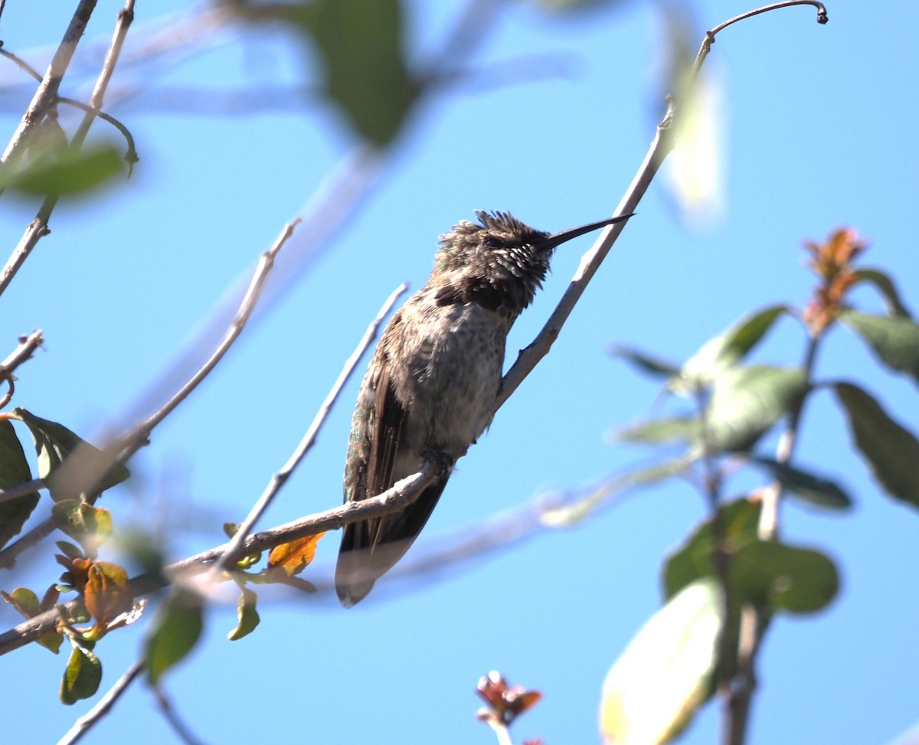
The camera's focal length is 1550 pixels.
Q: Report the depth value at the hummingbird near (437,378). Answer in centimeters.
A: Somewhere near 29.3cm.
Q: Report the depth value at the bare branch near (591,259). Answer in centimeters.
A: Somewhere near 24.9cm.
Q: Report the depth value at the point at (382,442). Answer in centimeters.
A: Somewhere near 29.7cm.
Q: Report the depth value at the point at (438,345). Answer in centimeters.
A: Somewhere near 29.3cm.
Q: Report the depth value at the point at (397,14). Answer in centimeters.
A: Somewhere near 13.0cm.
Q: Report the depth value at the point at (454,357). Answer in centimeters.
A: Somewhere near 29.1cm.
